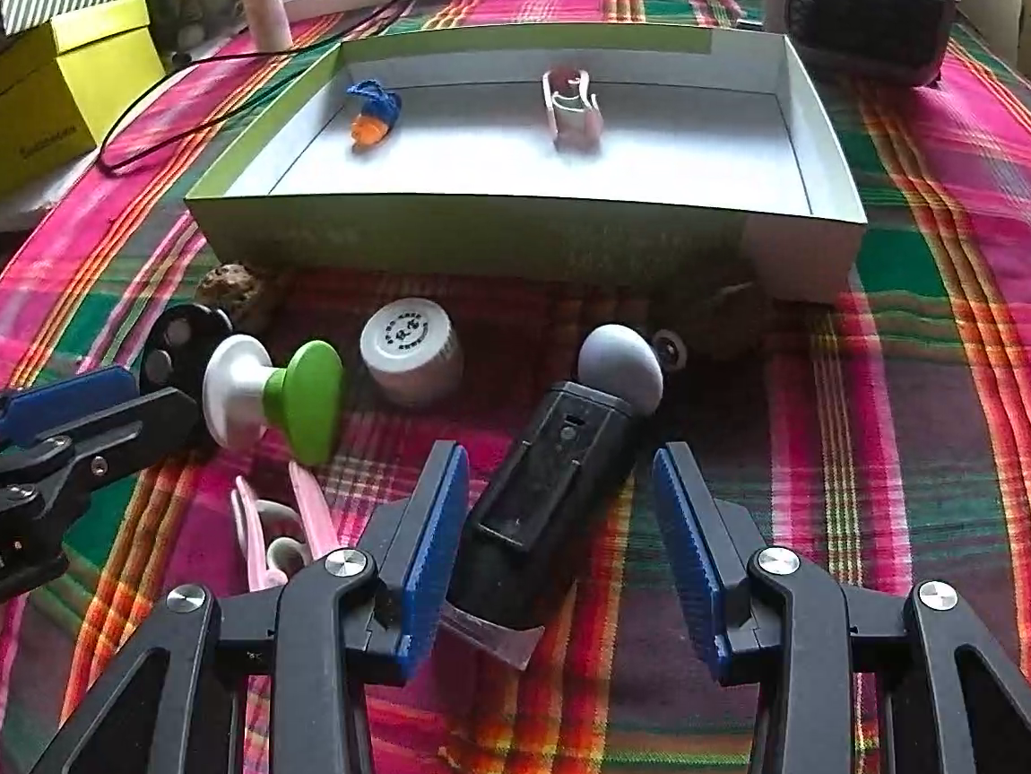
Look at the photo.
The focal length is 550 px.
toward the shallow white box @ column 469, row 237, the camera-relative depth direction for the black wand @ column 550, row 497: farther
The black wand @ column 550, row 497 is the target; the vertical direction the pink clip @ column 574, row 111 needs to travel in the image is down.
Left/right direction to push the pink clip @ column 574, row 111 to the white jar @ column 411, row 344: left.
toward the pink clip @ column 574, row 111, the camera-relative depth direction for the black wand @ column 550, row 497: farther
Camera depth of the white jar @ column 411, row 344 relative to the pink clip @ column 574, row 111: closer.
